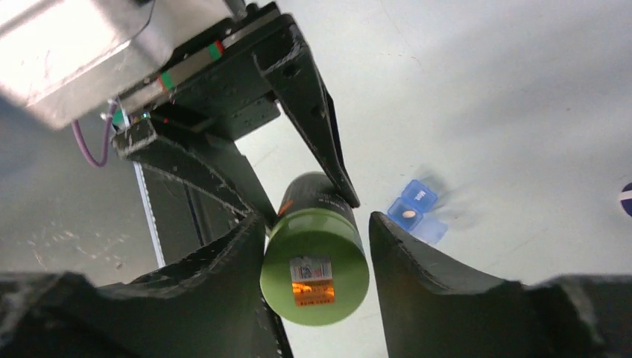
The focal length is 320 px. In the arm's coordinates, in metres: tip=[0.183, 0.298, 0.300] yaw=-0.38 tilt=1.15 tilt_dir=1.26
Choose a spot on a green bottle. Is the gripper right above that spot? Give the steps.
Green bottle: at (314, 270)
Where the gripper would land: (317, 217)
Error right in the image ≈ -0.001 m
Error up in the image ≈ -0.024 m
Image right, in the arm's axes = (cos(yaw), sin(yaw)) = (cos(-0.38), sin(-0.38)) = (0.929, -0.371)
Image up, in the arm's axes = (-sin(yaw), cos(yaw)) = (0.371, 0.929)
Move = error right * image right + error up * image up = -0.001 * (0.929, -0.371) + (-0.024) * (0.371, 0.929) = (-0.010, -0.022) m
New position = tip + move = (0.183, 0.298) + (-0.010, -0.022) = (0.173, 0.276) m
Length of the move = sqrt((-0.010)^2 + (-0.022)^2) = 0.024 m
Lined up (within 0.02 m)? 0.024 >= 0.02, so no
